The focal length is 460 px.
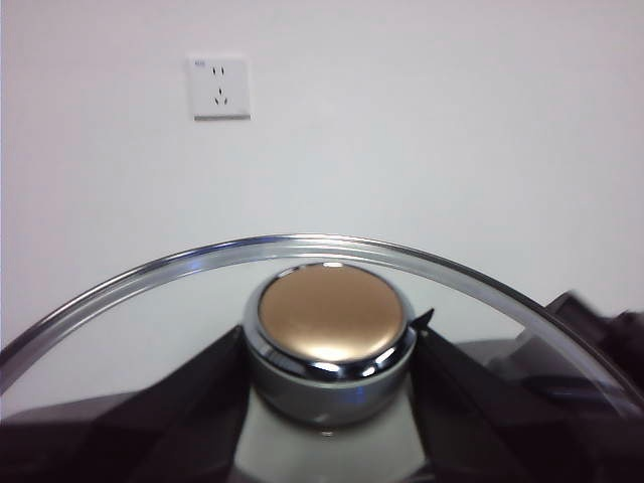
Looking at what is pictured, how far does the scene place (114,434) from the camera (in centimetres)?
6.3

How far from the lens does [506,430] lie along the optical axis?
0.242ft

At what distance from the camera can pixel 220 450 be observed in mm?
99

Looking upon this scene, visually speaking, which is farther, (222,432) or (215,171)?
(215,171)

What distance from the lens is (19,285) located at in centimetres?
65.0

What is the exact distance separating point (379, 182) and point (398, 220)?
0.243 feet

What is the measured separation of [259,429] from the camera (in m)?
0.113

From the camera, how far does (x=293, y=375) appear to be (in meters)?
0.098

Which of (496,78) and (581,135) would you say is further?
(581,135)

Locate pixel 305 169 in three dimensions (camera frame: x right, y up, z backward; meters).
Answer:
(-0.037, 0.112, -0.706)

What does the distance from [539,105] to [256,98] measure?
0.469 m

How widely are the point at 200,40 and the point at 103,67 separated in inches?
5.18

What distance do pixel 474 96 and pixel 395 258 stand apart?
51.6 cm

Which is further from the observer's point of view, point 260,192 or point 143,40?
point 260,192

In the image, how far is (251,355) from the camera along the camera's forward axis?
107 millimetres

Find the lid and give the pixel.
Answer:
[200,264]

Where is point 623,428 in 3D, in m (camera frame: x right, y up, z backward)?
(0.036, -0.023, -0.056)

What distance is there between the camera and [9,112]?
0.590m
